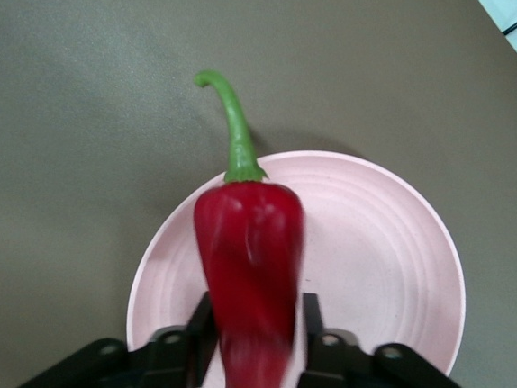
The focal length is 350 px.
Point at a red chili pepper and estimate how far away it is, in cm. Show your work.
Position in the image: (248, 219)
Edge pixels: (196, 238), (303, 238)
Size in the image = 303 − 196 = 107 px
Real size ≈ 3.9 cm
Depth = focal length × real size ÷ size in the image = 350 × 3.9 ÷ 107 = 12.8 cm
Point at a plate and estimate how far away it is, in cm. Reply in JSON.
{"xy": [382, 266], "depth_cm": 22.5}
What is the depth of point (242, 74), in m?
0.209
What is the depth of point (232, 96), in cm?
14.9
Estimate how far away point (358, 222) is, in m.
0.218
